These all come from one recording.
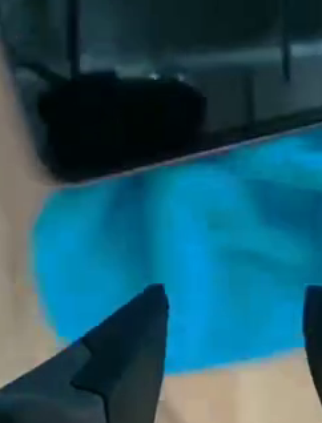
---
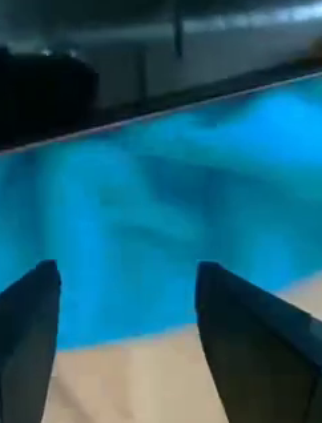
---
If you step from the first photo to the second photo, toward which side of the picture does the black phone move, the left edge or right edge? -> Left edge.
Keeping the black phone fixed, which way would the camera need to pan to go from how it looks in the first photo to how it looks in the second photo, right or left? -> Right.
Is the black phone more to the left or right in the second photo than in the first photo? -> Left.
